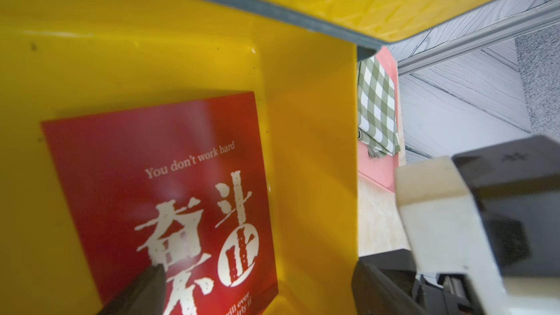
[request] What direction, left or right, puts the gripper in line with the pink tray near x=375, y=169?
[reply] right
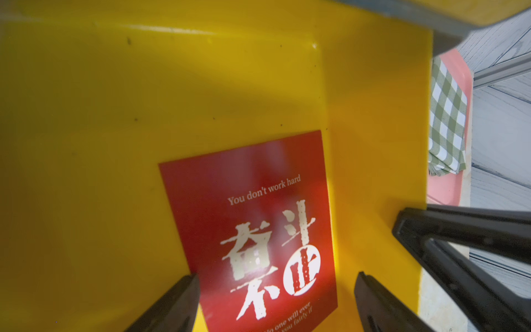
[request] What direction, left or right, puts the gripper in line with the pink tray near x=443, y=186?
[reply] right
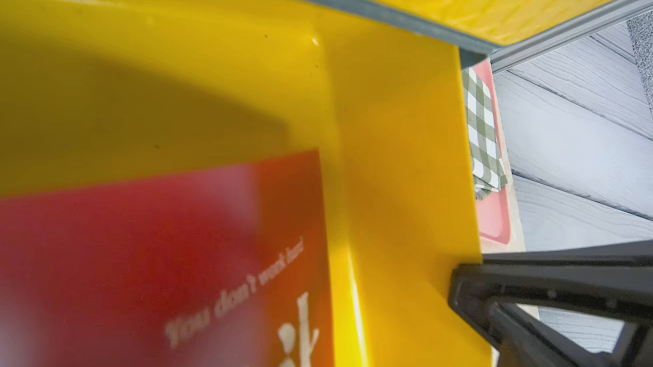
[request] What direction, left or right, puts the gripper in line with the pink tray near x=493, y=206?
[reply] right
